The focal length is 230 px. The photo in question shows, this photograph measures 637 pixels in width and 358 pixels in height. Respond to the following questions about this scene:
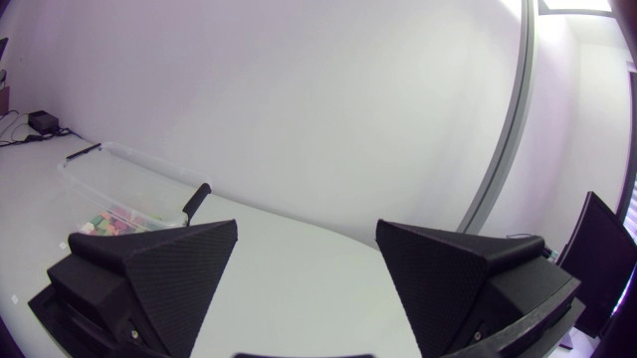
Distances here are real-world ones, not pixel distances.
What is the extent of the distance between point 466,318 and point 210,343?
374 millimetres

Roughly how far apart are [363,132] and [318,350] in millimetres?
591

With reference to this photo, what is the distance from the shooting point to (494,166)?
49.9cm

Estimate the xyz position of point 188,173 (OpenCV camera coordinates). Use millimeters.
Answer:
(-403, 20, 681)

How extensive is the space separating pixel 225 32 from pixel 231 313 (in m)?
0.71

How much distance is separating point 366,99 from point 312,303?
569 mm

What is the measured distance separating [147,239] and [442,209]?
95.1 cm

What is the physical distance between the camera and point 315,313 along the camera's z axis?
39.2 centimetres

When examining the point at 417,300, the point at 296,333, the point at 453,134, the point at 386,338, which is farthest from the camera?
the point at 453,134

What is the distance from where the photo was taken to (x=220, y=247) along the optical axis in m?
0.08

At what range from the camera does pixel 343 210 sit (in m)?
0.76

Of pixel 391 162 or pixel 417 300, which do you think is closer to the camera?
pixel 417 300

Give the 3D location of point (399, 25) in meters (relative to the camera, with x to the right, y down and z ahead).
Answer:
(0.285, -0.452, 0.574)

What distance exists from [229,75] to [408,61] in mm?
554

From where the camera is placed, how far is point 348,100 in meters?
0.65

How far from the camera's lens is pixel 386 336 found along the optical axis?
0.36 m

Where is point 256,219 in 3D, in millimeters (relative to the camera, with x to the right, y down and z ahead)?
(-160, 156, 658)

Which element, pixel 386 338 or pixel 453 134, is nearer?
pixel 386 338

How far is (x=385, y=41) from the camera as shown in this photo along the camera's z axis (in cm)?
59.1

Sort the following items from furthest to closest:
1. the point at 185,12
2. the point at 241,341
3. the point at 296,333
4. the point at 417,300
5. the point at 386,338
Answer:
the point at 185,12, the point at 386,338, the point at 296,333, the point at 241,341, the point at 417,300

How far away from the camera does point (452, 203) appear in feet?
2.57

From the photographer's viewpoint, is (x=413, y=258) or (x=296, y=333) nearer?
(x=413, y=258)

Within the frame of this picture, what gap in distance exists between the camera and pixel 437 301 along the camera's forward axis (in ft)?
0.18
